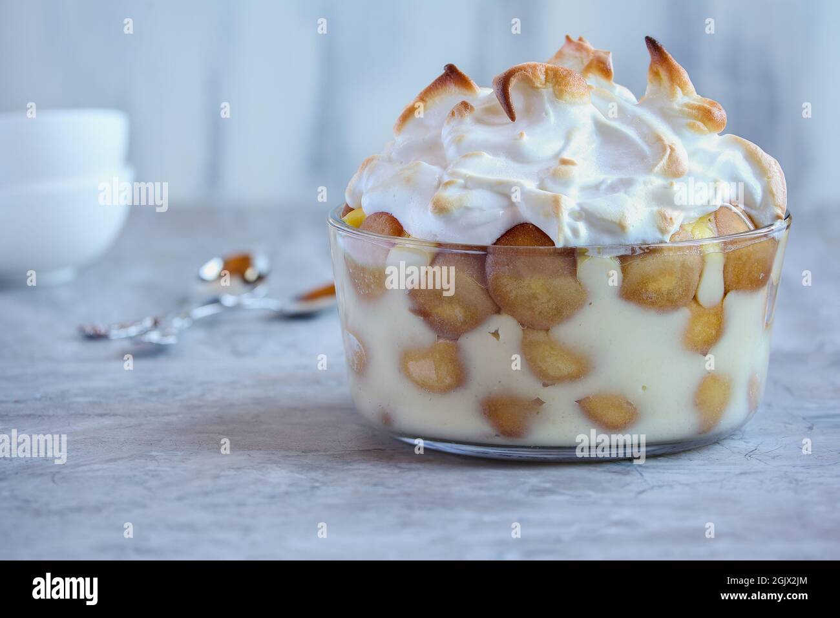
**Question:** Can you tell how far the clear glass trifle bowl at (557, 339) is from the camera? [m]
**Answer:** It's about 0.624 m away.

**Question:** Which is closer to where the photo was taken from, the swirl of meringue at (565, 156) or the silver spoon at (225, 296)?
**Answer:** The swirl of meringue sits closer.

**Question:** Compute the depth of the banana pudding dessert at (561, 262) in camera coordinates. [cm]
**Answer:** Depth: 61.5 cm.

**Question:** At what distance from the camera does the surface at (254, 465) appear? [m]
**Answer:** Maybe 0.666 m.

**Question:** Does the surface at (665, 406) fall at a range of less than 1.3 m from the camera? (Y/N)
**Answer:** Y

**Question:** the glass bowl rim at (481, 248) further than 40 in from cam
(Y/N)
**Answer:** N

